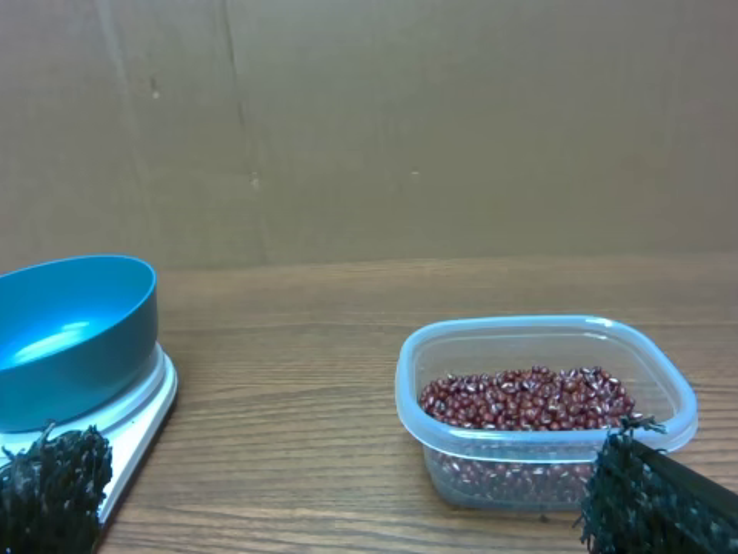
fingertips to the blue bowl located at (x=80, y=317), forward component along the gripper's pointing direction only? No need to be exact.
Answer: 0.30 m
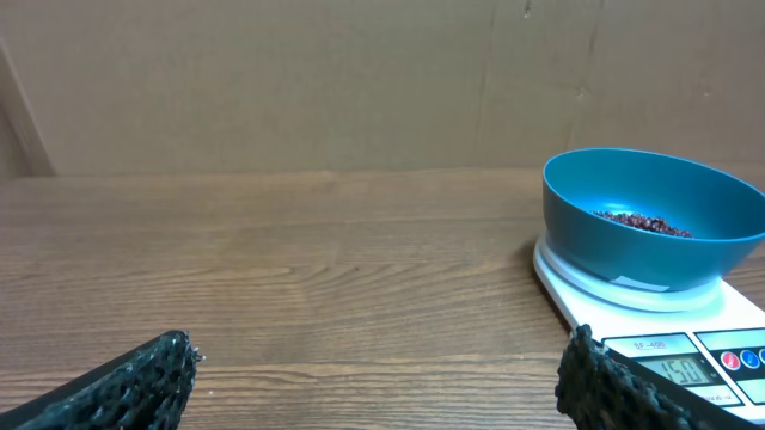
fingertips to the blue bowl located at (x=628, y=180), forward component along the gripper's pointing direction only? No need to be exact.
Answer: 0.30 m
